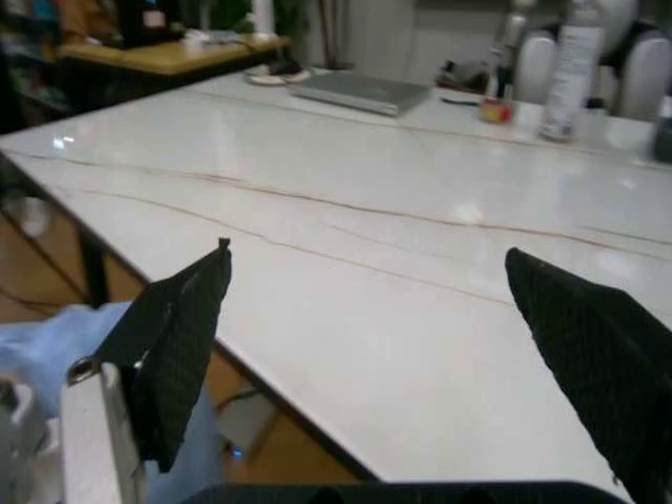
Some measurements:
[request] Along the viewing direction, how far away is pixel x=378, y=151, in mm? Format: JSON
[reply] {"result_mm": 537}
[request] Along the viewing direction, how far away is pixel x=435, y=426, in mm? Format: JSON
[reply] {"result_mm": 208}
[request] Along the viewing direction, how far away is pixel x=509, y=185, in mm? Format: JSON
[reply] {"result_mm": 444}
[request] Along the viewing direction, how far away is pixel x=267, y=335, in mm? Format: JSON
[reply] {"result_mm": 265}
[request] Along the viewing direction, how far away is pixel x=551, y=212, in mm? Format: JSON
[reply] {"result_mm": 391}
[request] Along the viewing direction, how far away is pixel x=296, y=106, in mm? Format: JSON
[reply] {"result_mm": 745}
